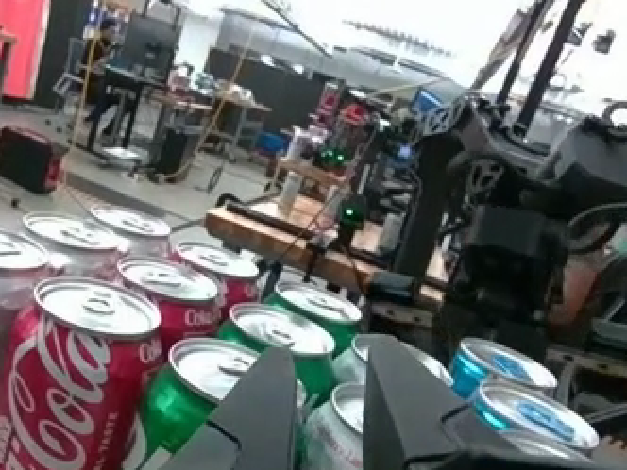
[request] Need to know if the spot at pixel <44, 391> is further from the camera than the spot at pixel <85, 8>.
[reply] no
[request] Give me the depth of the spot at pixel <118, 327>. (Unit: cm) Leave out the unit.
[reply] 24
[request] Of the spot at pixel <612, 216> and the spot at pixel <218, 67>, which sits deeper in the scene?
[reply] spot at pixel <218, 67>
[request] More than 900 cm between the camera and the spot at pixel <159, 187>?
[reply] no
[request] What depth does the camera see the spot at pixel <225, 36> at (cm)? Leave out the unit.
[reply] 568
